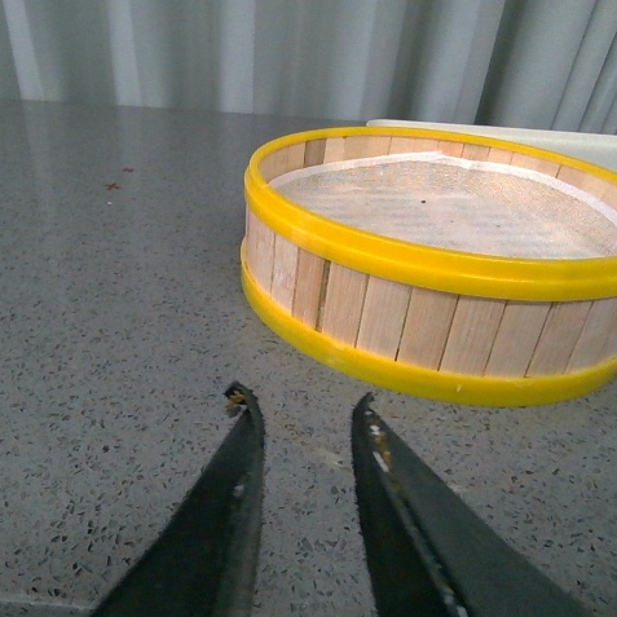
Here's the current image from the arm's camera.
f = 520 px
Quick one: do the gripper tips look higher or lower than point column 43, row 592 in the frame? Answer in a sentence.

The gripper tips are higher in the frame.

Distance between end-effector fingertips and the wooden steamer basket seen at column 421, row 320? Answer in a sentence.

From the fingertips, the distance to the wooden steamer basket seen at column 421, row 320 comes to 12.0 cm.

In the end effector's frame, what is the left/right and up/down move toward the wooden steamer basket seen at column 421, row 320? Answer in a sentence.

In the end effector's frame, pointing the fingers straight at the wooden steamer basket seen at column 421, row 320 calls for a shift of 5.7 cm to the right and 3.6 cm down.

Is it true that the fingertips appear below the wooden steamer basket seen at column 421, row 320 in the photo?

Yes.

